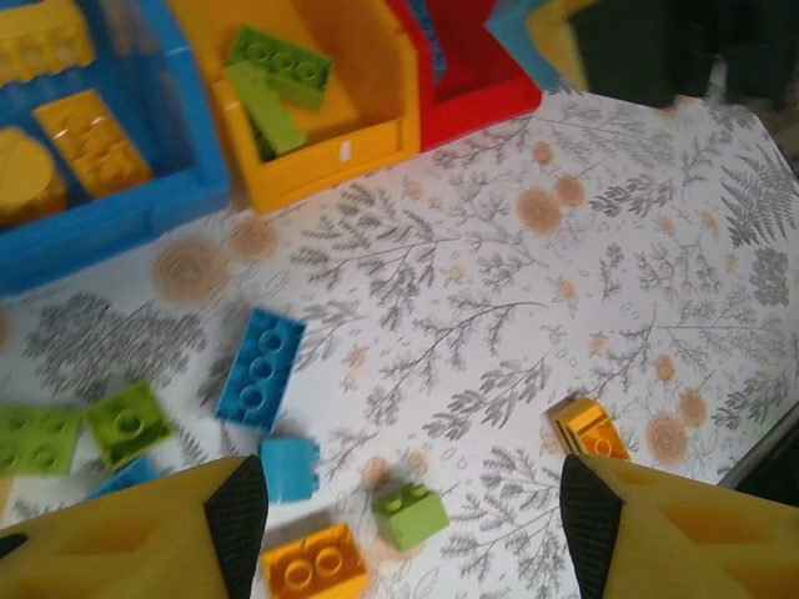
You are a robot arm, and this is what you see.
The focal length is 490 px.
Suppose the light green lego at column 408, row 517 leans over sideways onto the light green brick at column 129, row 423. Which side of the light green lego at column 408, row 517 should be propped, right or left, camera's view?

Left

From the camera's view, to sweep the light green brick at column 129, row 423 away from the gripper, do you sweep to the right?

No

